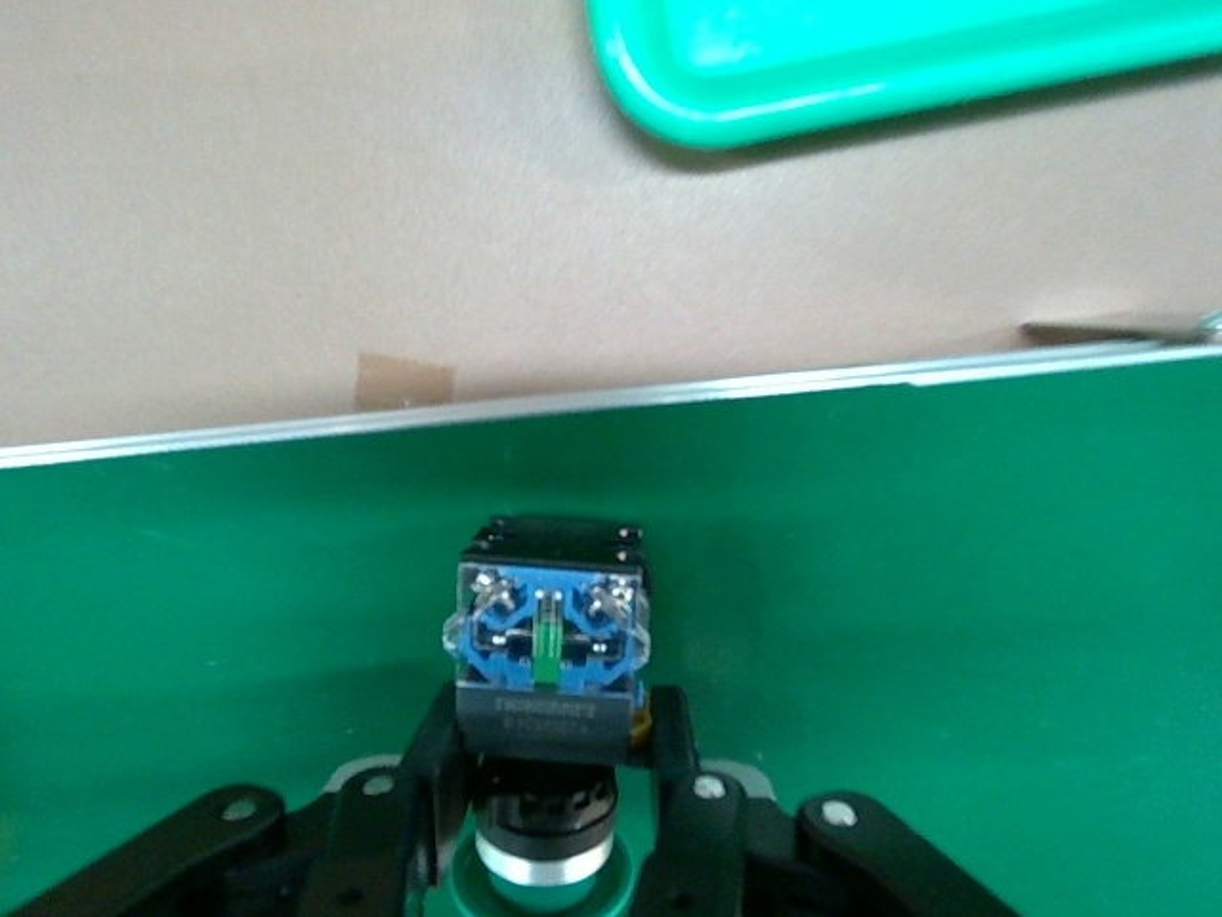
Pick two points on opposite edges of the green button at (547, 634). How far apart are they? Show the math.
Physical span ≈ 1.7 cm
Opposite edges: (547, 591), (547, 686)
Span in the image = 686 - 591 = 95 px
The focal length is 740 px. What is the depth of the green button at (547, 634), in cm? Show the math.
Depth = focal length * physical span / span in the image = 740 * 1.7 / 95 = 13.2 cm
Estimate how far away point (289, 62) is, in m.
0.203
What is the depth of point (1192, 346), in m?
0.154
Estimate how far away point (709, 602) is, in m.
0.163
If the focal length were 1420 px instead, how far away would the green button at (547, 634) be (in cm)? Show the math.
Depth = focal length * physical span / span in the image = 1420 * 1.7 / 95 = 25.4 cm
